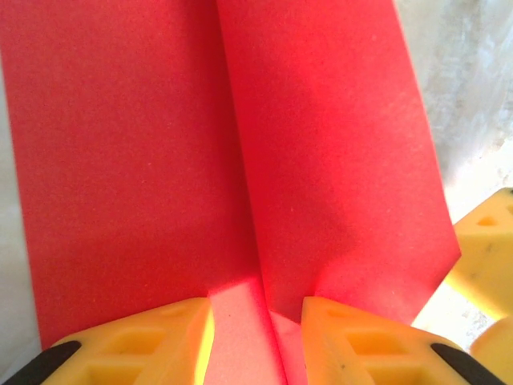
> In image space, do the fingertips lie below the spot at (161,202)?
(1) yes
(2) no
(1) yes
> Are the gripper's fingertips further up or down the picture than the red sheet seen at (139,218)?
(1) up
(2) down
(2) down
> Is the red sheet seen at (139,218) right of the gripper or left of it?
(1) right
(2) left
(2) left
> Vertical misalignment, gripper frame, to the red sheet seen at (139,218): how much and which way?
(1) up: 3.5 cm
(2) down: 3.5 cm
(1) up: 3.5 cm
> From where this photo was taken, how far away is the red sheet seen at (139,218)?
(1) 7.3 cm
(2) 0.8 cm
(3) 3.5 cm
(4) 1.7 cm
(1) 7.3 cm
